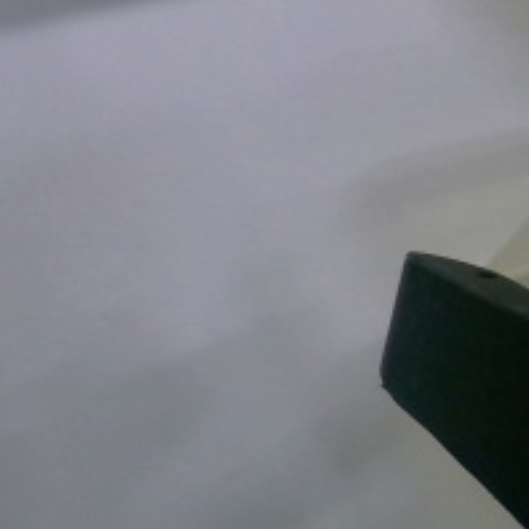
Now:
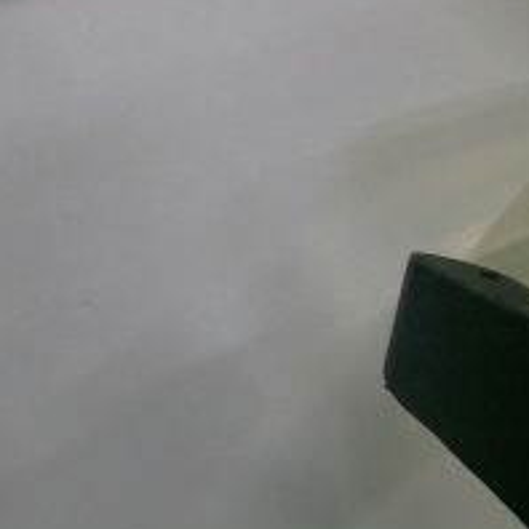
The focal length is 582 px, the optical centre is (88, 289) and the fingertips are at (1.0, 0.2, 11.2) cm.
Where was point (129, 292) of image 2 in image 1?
[138, 306]
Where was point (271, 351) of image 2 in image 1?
[272, 367]
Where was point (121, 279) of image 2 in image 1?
[130, 293]
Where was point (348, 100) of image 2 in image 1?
[358, 138]
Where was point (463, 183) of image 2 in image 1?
[459, 223]
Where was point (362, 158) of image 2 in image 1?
[366, 194]
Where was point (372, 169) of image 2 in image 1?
[375, 204]
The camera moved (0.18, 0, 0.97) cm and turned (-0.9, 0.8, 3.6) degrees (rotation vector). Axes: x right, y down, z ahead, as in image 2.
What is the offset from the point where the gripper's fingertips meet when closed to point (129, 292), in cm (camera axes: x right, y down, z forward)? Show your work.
In image 1: (138, 306)
Lens distortion: small
Without the rotation = (138, 306) rotated by (0.9, -0.8, -3.6) degrees = (130, 294)
Parallax in y = 294 - 292 = 2 px, too small to triangulate
Estimated depth ≈ 12.7 cm
Right of the camera = (x - centre x) · depth / focal length = (129 - 88) · 12.7 / 582 = 0.9 cm
Down from the camera = (y - centre y) · depth / focal length = (292 - 289) · 12.7 / 582 = 0.1 cm
Offset = (right, down, depth) - fingertips = (0.9, 0.1, 12.7) - (1.0, 0.2, 11.2) = (-0.1, -0.1, 1.5) cm
Between the fingers? no
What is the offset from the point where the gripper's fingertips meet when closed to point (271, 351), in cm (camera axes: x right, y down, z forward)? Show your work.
In image 1: (272, 367)
Lens distortion: small
Without the rotation = (272, 367) rotated by (0.9, -0.8, -3.6) degrees = (267, 346)
Parallax in y = 346 - 351 = -5 px, too small to triangulate
Estimated depth ≈ 12.4 cm
Right of the camera = (x - centre x) · depth / focal length = (271 - 88) · 12.4 / 582 = 3.9 cm
Down from the camera = (y - centre y) · depth / focal length = (351 - 289) · 12.4 / 582 = 1.3 cm
Offset = (right, down, depth) - fingertips = (3.9, 1.3, 12.4) - (1.0, 0.2, 11.2) = (2.9, 1.1, 1.2) cm
Between the fingers? maybe
